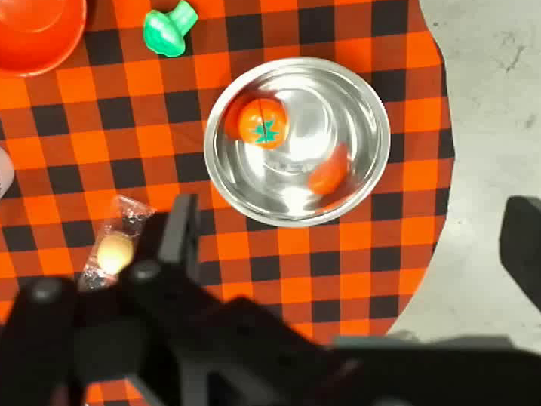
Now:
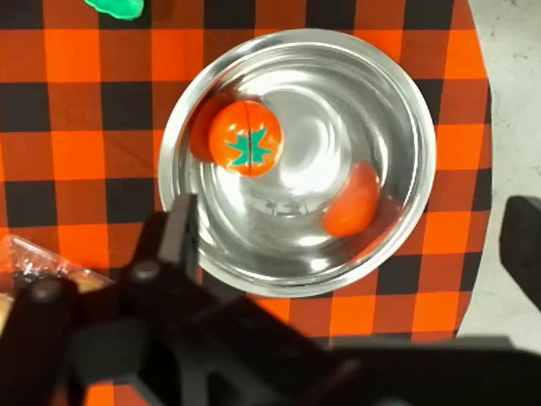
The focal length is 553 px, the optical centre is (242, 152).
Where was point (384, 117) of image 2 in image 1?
[354, 109]
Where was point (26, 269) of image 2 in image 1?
[129, 215]
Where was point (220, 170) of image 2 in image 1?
[247, 145]
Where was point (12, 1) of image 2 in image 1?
[102, 47]
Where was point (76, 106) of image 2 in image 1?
[150, 109]
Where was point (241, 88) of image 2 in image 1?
[258, 91]
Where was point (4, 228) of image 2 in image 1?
[113, 189]
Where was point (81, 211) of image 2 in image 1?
[161, 176]
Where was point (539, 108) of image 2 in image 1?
out of view
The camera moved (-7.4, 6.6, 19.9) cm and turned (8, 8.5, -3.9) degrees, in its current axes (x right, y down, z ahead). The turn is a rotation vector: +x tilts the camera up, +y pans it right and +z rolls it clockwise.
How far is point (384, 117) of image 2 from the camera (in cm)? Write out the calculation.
In image 1: (354, 109)
Lens distortion: small
Without the rotation = (354, 109) rotated by (-8, -8.5, 3.9) degrees = (270, 191)
Disparity in x = 270 - 384 = -114 px
Pixels from centre = 270 - 242 = 28 px
Depth = (focal length * move right - pixels from centre * move ahead) / disparity = (553 * (-7.4) - 28 * 19.9) / (-114) = (-4092.2 - 557.2) / (-114) = -4649.4 / (-114) = 40.8 cm
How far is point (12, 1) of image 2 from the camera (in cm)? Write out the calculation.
In image 1: (102, 47)
Lens distortion: small
Without the rotation = (102, 47) rotated by (-8, -8.5, 3.9) degrees = (19, 110)
Disparity in y = 110 - 1 = 109 px
Pixels from centre = 110 - 152 = -42 px
Depth = (focal length * move down - pixels from centre * move ahead) / disparity = (553 * 6.6 - (-42) * 19.9) / 109 = (3649.8 - (-835.8)) / 109 = 4485.6 / 109 = 41.2 cm
